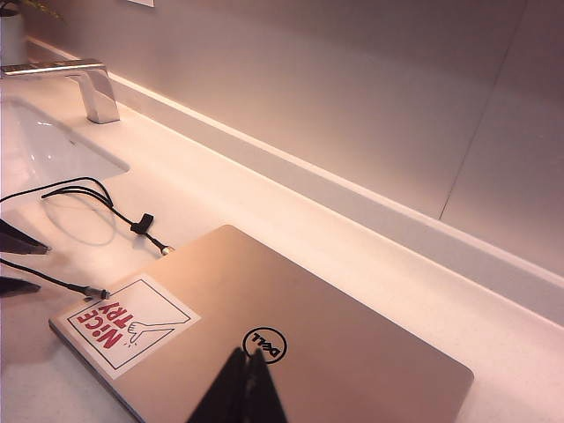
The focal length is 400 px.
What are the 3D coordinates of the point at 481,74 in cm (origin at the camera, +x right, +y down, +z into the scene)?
(21.1, -14.7, 43.8)

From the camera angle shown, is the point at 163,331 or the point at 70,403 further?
the point at 163,331

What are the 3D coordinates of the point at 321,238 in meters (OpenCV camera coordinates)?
(0.047, 0.039, 0.555)

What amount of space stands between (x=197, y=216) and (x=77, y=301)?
7.66 inches

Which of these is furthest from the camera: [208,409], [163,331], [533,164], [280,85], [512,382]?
[280,85]

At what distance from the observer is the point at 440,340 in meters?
0.43

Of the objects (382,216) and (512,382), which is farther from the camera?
(382,216)

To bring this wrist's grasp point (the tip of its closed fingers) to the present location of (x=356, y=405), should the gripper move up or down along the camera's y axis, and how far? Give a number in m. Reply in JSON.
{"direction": "down", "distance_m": 0.122}

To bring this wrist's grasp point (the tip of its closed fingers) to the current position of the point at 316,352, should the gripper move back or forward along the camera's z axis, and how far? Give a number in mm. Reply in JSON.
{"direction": "forward", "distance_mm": 271}

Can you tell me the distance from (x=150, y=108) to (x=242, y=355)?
619 mm

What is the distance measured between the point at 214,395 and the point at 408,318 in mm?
406

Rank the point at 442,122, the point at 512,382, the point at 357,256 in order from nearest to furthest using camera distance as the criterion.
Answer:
the point at 512,382 → the point at 442,122 → the point at 357,256

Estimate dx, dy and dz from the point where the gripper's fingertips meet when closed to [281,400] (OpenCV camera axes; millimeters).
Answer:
(4, 116, 227)

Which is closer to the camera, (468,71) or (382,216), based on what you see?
(468,71)

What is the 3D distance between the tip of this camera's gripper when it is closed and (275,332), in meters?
0.29

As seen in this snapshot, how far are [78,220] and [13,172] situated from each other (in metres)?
0.19

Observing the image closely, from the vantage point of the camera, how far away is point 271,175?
671 mm

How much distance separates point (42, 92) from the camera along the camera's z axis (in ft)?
2.86

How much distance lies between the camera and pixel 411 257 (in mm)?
545

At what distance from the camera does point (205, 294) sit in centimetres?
40.8

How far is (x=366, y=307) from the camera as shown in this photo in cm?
42.5

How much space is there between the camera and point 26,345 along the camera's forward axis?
35.6 cm

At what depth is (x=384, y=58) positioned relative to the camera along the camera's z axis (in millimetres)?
497

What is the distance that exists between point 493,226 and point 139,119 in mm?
673

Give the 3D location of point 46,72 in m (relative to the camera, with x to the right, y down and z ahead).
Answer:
(-0.407, -0.232, 0.679)

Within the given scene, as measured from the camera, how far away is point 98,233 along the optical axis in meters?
0.50

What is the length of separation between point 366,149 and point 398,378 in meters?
0.31
